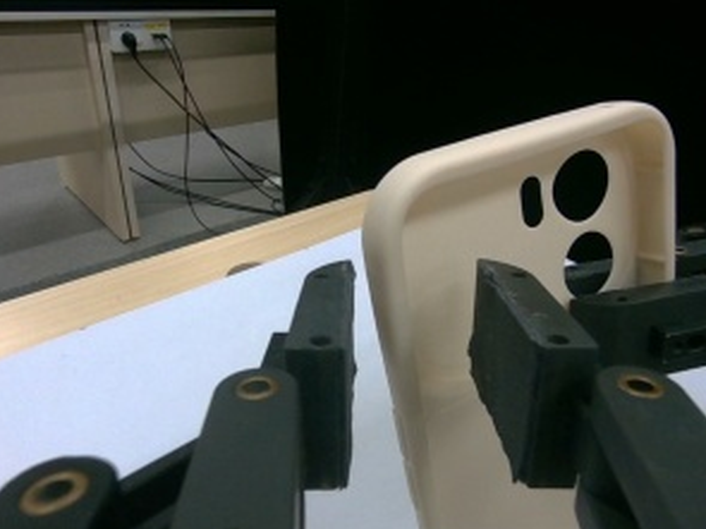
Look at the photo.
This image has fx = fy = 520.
Seen from the camera, pixel column 463, row 317 lies at a depth of 13.3 cm.
The camera is separated from pixel column 156, row 226 by 178.8 cm.
Along the camera's viewing axis, pixel column 539, row 175 is 12.9 cm out.
Compared with pixel column 508, row 288, pixel column 259, row 271 is farther from the lens by 37.6 cm.
